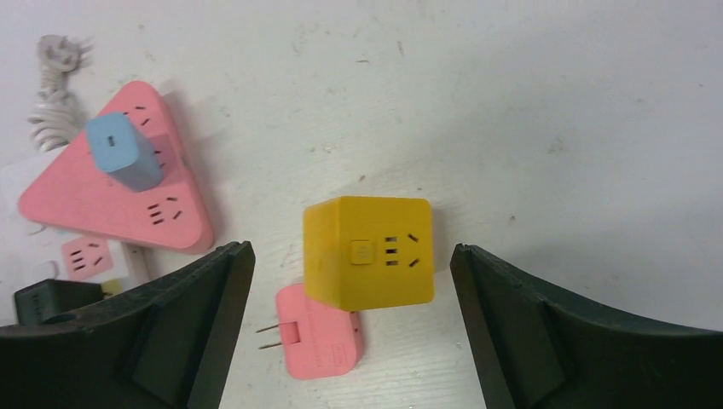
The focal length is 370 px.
Suppose the picture is spun 180°: on which side of the long white power strip does the yellow plug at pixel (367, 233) land, right or left?
Left
If a vertical crop line were drawn between the yellow plug and the long white power strip, which side, right or left, should you keep to retain the long white power strip?
Left
If pixel size alone were used to judge real size, would that method underestimate or overestimate the yellow plug relative to the long white power strip?
Overestimate
If you read the image row by row starting at the bottom edge, which of the blue charger or the long white power strip comes up first?
The long white power strip
Viewed upside down, would the blue charger look higher in the photo than the long white power strip?
No
If something moved straight from the lens to each object at the same pace, which trip, to the long white power strip or the yellow plug, would be quicker?
The yellow plug
